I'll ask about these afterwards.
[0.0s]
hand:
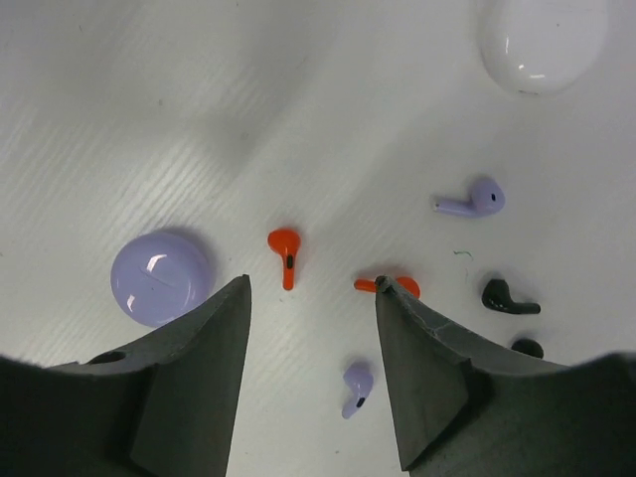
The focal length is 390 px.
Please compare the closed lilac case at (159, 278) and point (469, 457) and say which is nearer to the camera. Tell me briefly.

Should be point (469, 457).

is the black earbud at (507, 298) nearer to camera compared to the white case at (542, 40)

no

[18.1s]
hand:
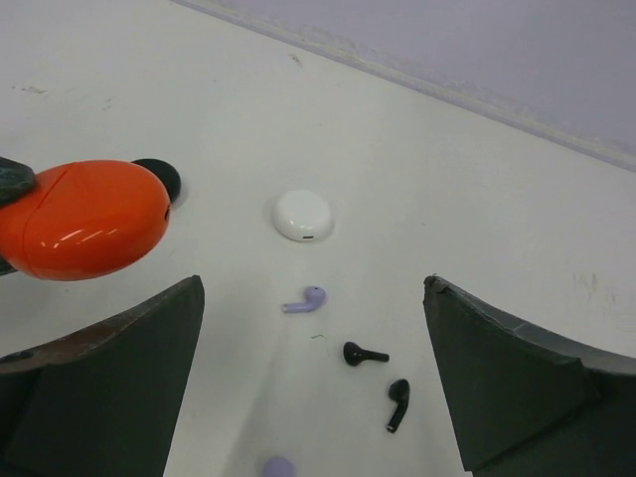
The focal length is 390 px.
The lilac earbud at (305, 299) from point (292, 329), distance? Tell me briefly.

My estimate is 2.6 centimeters.

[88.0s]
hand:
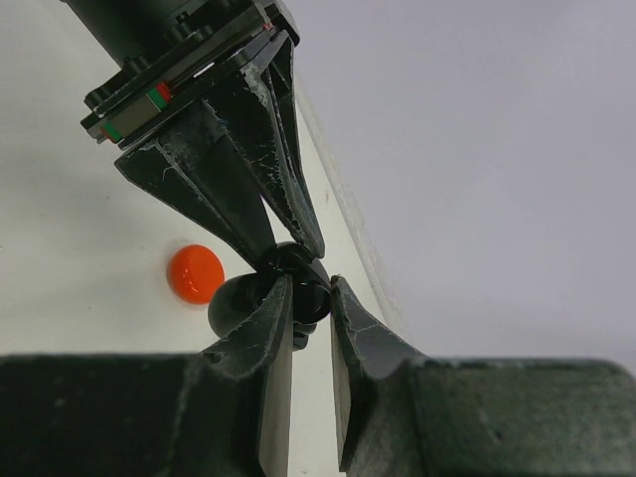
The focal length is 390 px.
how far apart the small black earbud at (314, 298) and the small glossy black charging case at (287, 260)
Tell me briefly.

approx 2.1 centimeters

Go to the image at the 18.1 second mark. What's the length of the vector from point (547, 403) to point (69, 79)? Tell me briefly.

Somewhere around 46.7 centimeters.

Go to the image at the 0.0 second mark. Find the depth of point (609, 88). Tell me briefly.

Approximately 17.8 centimeters.

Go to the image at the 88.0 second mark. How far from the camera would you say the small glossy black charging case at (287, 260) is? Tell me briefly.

About 16.3 centimeters from the camera.

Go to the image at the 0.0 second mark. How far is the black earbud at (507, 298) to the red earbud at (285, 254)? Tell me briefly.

About 11.2 centimeters apart.

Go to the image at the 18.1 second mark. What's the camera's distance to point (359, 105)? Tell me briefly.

46.8 centimeters from the camera.

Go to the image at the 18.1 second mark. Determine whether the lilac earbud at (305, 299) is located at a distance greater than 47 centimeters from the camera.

no

